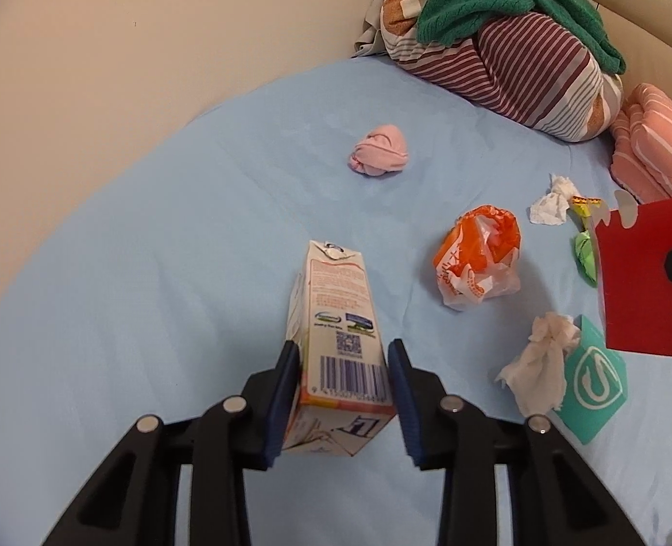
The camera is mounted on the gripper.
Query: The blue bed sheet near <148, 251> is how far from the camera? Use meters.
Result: about 0.289 m
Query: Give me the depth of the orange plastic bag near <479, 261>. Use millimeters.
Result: about 221 mm
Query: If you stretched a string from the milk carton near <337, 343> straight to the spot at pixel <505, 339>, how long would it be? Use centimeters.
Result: about 18.7 cm
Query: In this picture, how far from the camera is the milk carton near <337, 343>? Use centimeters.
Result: about 12.2 cm
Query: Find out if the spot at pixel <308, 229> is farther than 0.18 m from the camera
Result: yes
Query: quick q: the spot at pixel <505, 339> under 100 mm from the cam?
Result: no
